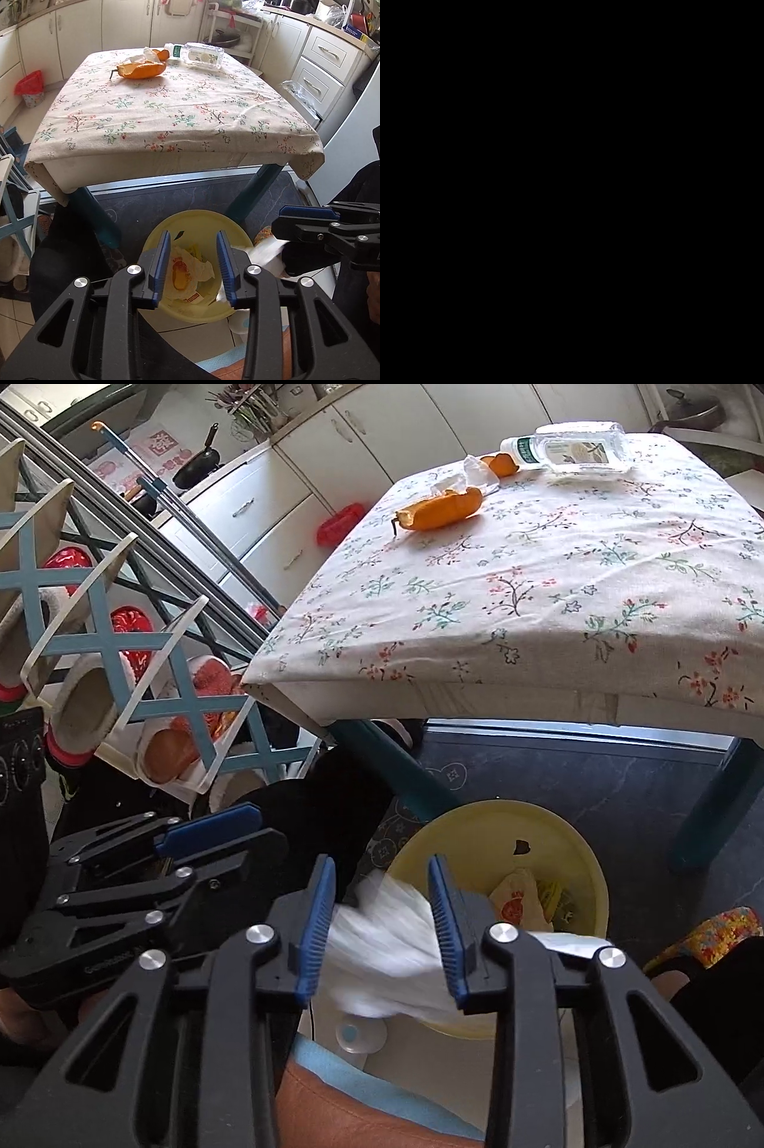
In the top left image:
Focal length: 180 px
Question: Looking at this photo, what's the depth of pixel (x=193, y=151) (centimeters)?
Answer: Approx. 22.5 cm.

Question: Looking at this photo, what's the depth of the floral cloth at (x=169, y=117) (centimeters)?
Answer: Approx. 22.9 cm.

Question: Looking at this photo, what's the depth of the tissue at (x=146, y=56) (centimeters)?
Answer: Approx. 35.2 cm.

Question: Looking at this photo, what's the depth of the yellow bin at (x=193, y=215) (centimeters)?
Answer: Approx. 35.4 cm.

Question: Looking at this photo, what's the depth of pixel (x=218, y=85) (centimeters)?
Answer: Approx. 32.2 cm.

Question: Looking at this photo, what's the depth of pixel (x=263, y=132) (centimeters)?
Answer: Approx. 24.4 cm.

